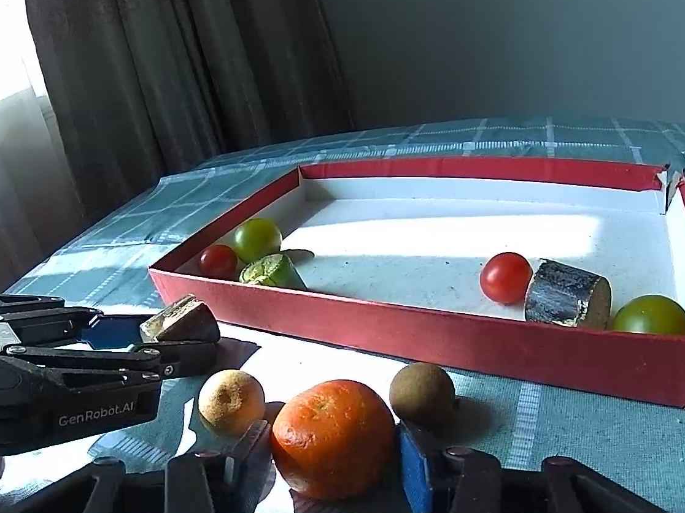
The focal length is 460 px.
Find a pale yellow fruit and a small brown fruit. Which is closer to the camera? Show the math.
Pale yellow fruit: at (230, 399), depth: about 18.5 cm
Small brown fruit: at (421, 393), depth: about 16.3 cm
Compare the depths: 16.3 < 18.5
Answer: small brown fruit
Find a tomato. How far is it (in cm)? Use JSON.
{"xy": [506, 277], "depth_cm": 21.4}
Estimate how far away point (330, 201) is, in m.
0.40
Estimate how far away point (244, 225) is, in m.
0.31
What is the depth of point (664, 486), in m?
0.12
